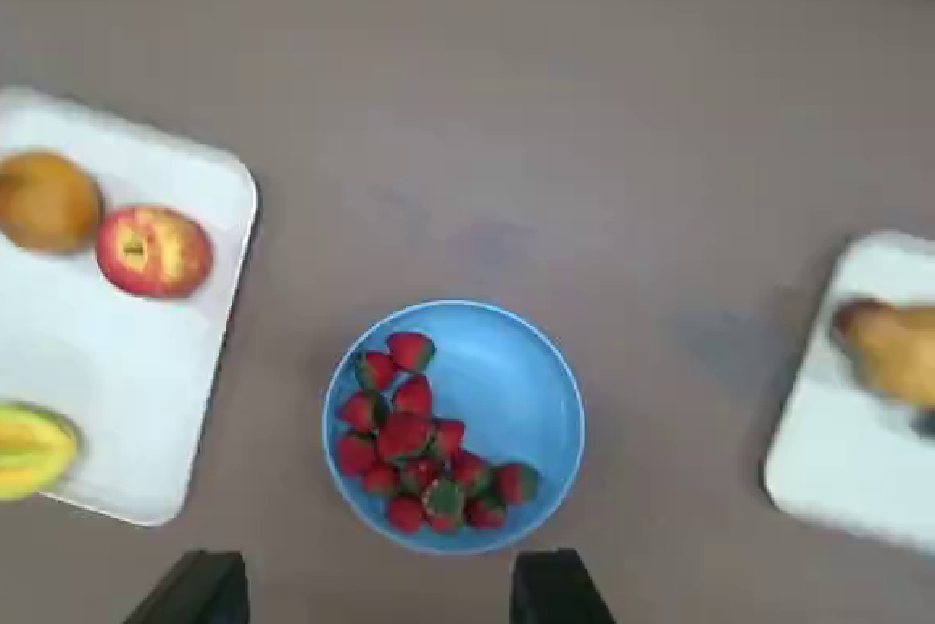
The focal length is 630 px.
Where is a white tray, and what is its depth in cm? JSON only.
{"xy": [37, 331], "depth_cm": 50.2}
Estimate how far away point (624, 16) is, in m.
0.445
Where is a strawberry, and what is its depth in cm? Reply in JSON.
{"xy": [410, 347], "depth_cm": 46.1}
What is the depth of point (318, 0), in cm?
45.3
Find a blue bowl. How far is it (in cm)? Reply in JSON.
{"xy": [500, 378], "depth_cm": 48.7}
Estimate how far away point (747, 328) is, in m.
0.476
